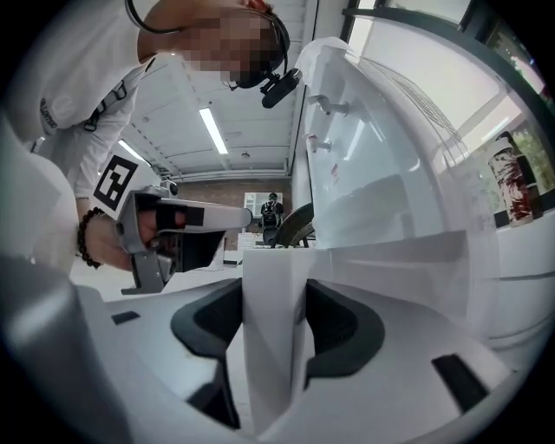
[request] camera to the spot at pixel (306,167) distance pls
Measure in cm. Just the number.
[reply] 265.6
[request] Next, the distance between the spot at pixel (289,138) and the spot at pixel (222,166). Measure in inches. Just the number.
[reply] 87.5
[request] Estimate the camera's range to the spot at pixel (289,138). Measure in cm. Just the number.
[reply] 272.1
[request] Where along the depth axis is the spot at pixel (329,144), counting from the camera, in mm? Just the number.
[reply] 298
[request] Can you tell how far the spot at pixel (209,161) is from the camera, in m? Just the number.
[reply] 3.435
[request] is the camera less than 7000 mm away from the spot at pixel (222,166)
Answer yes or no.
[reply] yes
